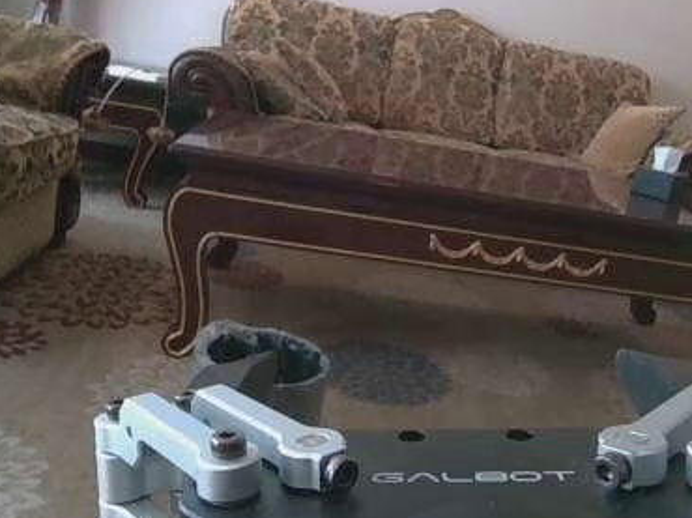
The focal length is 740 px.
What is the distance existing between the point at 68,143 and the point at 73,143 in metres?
0.04

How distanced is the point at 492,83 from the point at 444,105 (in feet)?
0.89

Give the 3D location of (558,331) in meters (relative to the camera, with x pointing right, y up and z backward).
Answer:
(0.712, -0.244, -2.438)

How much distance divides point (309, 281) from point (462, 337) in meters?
0.58

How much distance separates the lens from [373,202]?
1.74 meters

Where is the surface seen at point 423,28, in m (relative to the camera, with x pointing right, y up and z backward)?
(0.372, 1.099, -3.427)

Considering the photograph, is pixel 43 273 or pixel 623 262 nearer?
pixel 623 262

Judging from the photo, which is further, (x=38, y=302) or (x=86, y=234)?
(x=86, y=234)

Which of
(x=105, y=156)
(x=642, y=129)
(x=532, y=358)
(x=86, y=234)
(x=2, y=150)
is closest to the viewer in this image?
(x=2, y=150)

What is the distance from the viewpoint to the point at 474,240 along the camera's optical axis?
5.856 ft

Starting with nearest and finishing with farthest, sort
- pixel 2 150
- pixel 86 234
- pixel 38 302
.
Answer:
1. pixel 2 150
2. pixel 38 302
3. pixel 86 234

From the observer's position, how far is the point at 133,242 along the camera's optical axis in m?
2.62

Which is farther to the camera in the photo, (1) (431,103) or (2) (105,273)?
(1) (431,103)

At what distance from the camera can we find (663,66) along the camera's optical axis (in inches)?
147.47

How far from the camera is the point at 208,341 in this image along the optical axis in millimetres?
1287

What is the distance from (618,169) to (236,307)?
1.88m

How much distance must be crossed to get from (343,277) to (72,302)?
3.056ft

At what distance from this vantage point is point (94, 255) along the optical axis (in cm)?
242.2

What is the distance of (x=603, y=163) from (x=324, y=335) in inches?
71.19

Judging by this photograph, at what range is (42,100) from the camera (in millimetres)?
2150

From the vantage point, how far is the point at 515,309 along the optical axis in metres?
2.58

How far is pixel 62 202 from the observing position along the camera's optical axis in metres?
2.35

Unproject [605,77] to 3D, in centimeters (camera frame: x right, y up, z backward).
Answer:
(126.9, 88.6, -345.3)
